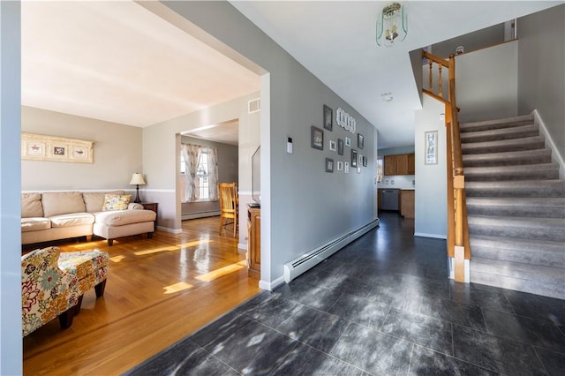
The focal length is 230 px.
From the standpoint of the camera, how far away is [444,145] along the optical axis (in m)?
4.38

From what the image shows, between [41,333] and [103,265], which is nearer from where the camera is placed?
[41,333]

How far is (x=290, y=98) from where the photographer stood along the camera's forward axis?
259cm

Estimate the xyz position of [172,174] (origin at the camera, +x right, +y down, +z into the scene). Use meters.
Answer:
(-2.42, -0.30, 5.06)

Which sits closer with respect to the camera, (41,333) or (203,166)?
(41,333)

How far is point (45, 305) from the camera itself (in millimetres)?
1510

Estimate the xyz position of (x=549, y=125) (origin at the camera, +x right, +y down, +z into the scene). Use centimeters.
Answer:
(371, -86, 319)

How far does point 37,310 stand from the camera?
1.46m

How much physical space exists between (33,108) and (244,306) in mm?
5579

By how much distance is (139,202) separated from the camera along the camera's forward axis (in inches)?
218

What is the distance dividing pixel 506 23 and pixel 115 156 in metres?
9.61

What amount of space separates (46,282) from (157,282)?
1119 millimetres

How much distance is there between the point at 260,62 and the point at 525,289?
11.1ft

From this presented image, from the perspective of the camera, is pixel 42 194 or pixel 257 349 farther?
pixel 42 194

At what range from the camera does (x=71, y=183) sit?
482 centimetres

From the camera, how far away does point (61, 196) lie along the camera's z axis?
4.52 m

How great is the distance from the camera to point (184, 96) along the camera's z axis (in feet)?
12.6

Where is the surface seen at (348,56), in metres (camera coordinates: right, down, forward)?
(0.75, -1.51, 2.63)

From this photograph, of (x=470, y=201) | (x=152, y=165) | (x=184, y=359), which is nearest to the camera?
(x=184, y=359)

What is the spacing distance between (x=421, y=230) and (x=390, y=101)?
8.58ft

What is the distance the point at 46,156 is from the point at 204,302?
16.0ft

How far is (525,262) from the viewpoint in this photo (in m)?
2.36

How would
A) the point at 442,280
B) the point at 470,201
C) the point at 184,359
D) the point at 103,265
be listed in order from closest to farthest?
the point at 184,359 → the point at 103,265 → the point at 442,280 → the point at 470,201
